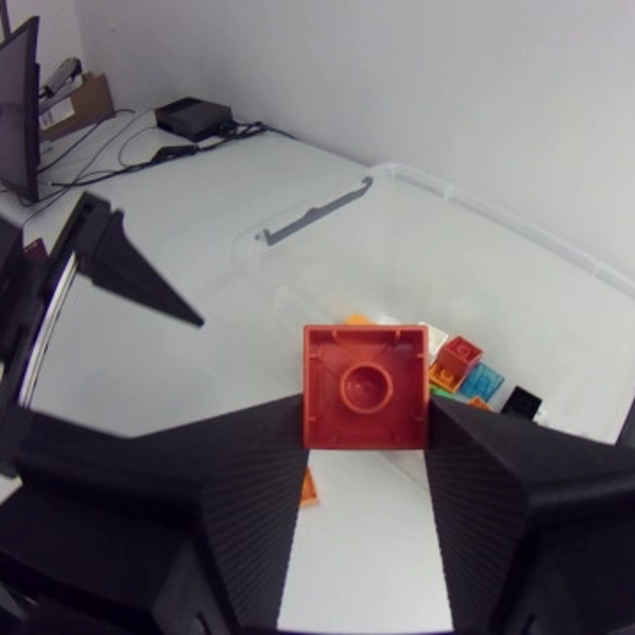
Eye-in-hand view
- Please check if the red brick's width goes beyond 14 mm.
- yes
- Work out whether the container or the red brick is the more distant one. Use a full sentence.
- Comparing how far the container and the red brick are from the camera, the farther is the container.
